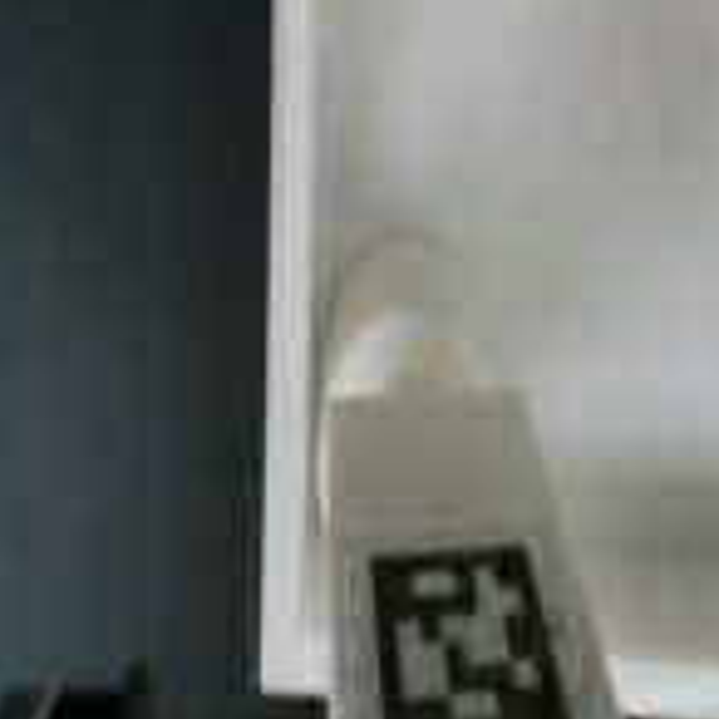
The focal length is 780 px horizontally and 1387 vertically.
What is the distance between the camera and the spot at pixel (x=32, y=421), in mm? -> Roughly 166 millimeters.
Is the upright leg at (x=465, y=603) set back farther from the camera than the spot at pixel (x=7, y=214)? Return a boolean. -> false
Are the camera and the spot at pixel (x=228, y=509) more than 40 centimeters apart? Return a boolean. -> false
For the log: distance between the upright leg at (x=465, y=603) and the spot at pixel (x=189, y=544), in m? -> It's about 0.09 meters.
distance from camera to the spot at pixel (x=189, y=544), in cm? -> It's roughly 17 centimeters from the lens.
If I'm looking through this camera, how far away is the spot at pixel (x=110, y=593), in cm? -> Approximately 17 centimeters.
